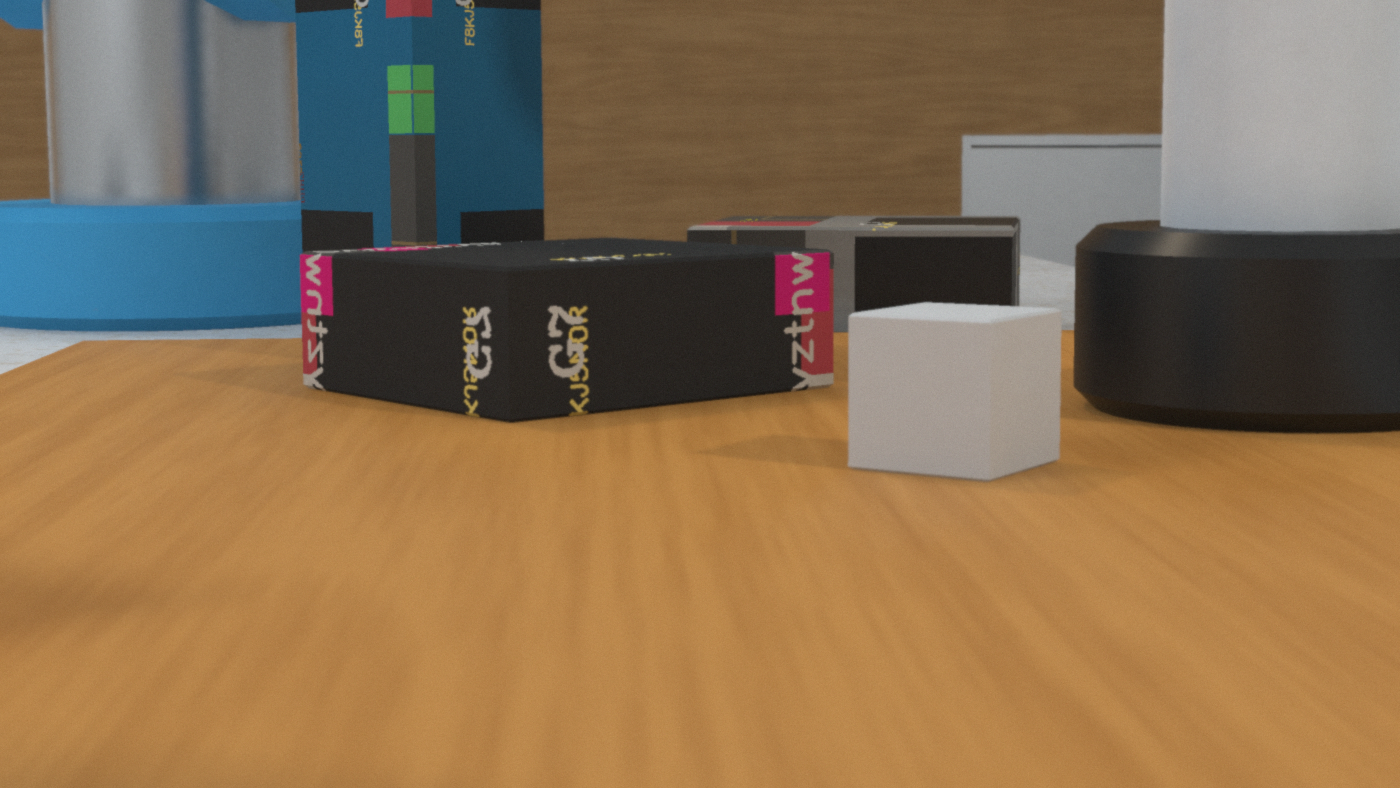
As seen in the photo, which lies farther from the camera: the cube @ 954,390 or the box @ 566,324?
The box
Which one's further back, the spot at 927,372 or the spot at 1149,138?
The spot at 1149,138
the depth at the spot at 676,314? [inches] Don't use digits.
Seventeen inches
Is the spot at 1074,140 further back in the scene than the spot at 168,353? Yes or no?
Yes
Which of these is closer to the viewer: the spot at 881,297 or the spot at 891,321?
The spot at 891,321
